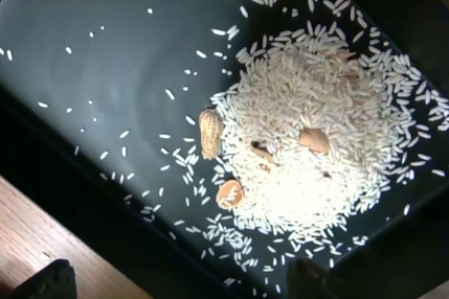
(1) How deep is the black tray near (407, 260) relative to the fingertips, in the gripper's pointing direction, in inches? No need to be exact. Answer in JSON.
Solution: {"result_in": 3}
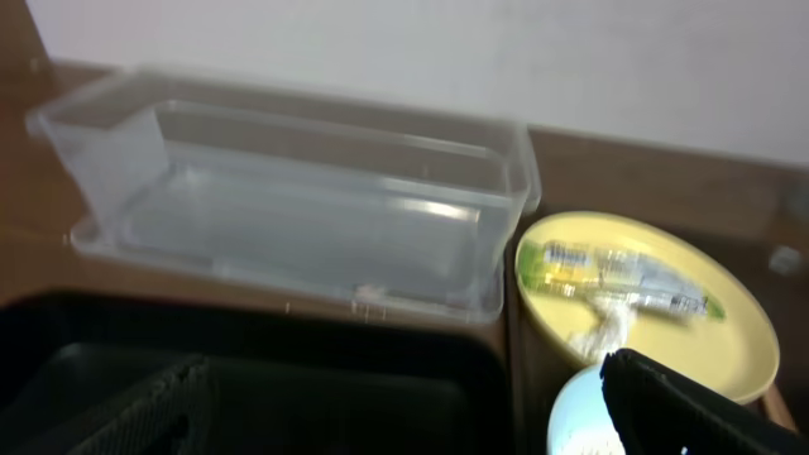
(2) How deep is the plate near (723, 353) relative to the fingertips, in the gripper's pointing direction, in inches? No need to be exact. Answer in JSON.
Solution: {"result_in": 6}
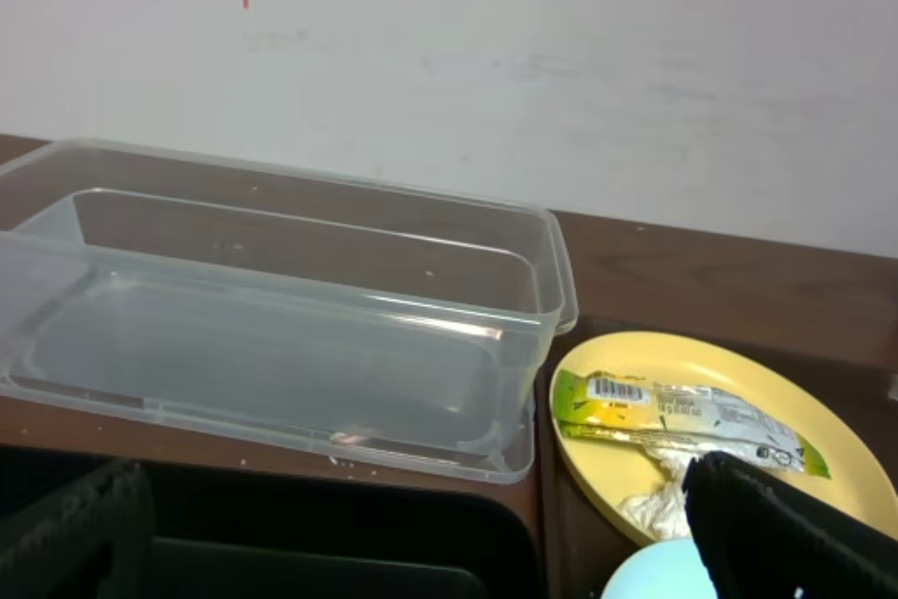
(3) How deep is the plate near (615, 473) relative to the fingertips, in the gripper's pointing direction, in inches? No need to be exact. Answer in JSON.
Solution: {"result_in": 6}
